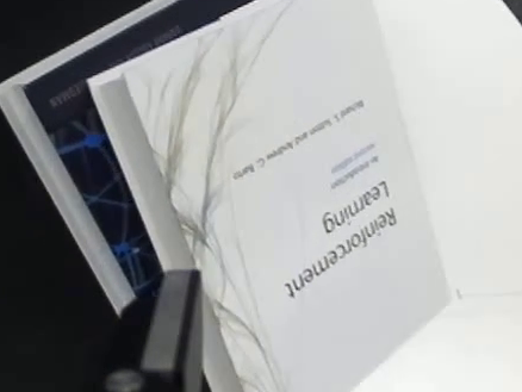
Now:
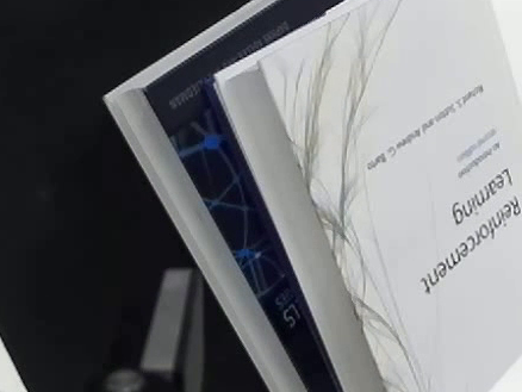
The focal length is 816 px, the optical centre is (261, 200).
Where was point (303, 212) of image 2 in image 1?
[166, 217]
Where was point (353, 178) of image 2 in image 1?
[217, 187]
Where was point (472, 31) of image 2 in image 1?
[357, 48]
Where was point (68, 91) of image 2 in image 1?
out of view
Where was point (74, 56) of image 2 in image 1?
out of view
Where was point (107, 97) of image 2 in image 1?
out of view
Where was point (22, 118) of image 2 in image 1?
out of view
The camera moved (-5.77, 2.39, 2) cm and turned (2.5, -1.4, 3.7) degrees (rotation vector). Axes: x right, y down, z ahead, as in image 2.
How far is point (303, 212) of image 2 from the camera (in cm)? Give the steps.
In image 1: (166, 217)
Lens distortion: small
With the camera's turn undone = (166, 217) rotated by (-2.5, 1.4, -3.7) degrees = (188, 258)
Disparity in x = 188 − 303 = -115 px
Pixels from centre = 188 − 261 = -73 px
Depth = (focal length × move right − pixels from centre × move ahead) / disparity = (816 × (-5.77) − (-73) × 2) / (-115) = (-4708.32 − (-146)) / (-115) = -4562.32 / (-115) = 39.7 cm
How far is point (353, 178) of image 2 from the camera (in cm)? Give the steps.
In image 1: (217, 187)
Lens distortion: small
With the camera's turn undone = (217, 187) rotated by (-2.5, 1.4, -3.7) degrees = (237, 225)
Disparity in x = 237 − 353 = -116 px
Pixels from centre = 237 − 261 = -24 px
Depth = (focal length × move right − pixels from centre × move ahead) / disparity = (816 × (-5.77) − (-24) × 2) / (-116) = (-4708.32 − (-48)) / (-116) = -4660.32 / (-116) = 40.2 cm
